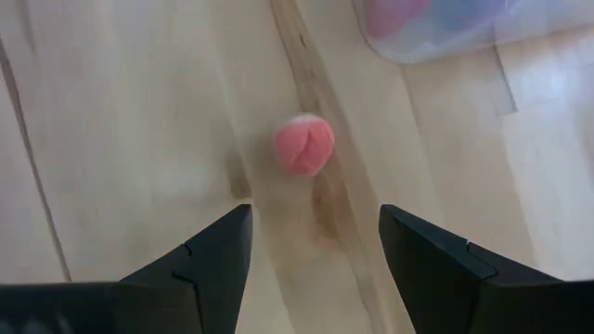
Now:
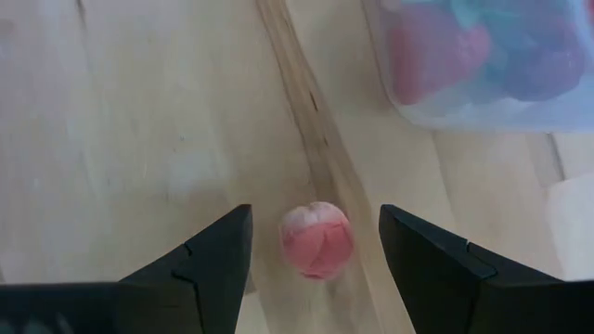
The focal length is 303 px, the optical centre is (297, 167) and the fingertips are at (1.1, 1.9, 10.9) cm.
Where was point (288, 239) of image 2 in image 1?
[278, 139]
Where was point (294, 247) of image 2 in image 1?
[283, 144]
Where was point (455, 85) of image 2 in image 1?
[417, 19]
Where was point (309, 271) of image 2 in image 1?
[296, 164]
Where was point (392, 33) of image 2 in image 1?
out of view
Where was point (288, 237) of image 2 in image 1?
[278, 138]
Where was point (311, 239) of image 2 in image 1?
[297, 136]
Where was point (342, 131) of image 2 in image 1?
[325, 62]
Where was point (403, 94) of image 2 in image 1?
[375, 28]
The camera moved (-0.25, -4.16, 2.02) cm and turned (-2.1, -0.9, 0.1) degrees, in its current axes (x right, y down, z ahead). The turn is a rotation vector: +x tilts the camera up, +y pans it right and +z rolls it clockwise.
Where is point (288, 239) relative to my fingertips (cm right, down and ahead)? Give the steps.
Same point in image 1: (278, 139)
Lens distortion: small
With the camera's turn undone = (278, 139) rotated by (2.1, 0.9, -0.1) degrees = (283, 128)
Parallax in y = 128 - 239 = -111 px
Pixels from centre = 128 - 167 = -39 px
Depth = (focal length · move down - pixels from centre · move ahead) / parallax = (303 · (-4.16) - (-39) · 2.02) / (-111) = (-1260.48 - (-78.78)) / (-111) = -1181.7 / (-111) = 10.6 cm
Right of the camera = (x - centre x) · depth / focal length = (288 - 297) · 10.6 / 303 = -0.3 cm
Down from the camera = (y - centre y) · depth / focal length = (239 - 167) · 10.6 / 303 = 2.5 cm
Offset = (right, down, depth) - fingertips = (-0.3, 2.5, 10.6) - (1.1, 1.9, 10.9) = (-1.4, 0.6, -0.3) cm
Would the fingertips close on that exact spot? yes
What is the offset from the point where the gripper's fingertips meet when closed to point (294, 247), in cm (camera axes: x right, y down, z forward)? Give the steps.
Same point in image 1: (283, 144)
Lens distortion: small
With the camera's turn undone = (283, 144) rotated by (2.1, 0.9, -0.1) degrees = (288, 133)
Parallax in y = 133 - 247 = -114 px
Pixels from centre = 133 - 167 = -34 px
Depth = (focal length · move down - pixels from centre · move ahead) / parallax = (303 · (-4.16) - (-34) · 2.02) / (-114) = (-1260.48 - (-68.68)) / (-114) = -1191.8 / (-114) = 10.5 cm
Right of the camera = (x - centre x) · depth / focal length = (294 - 297) · 10.5 / 303 = -0.1 cm
Down from the camera = (y - centre y) · depth / focal length = (247 - 167) · 10.5 / 303 = 2.8 cm
Offset = (right, down, depth) - fingertips = (-0.1, 2.8, 10.5) - (1.1, 1.9, 10.9) = (-1.2, 0.9, -0.4) cm
Would the fingertips close on that exact spot? yes
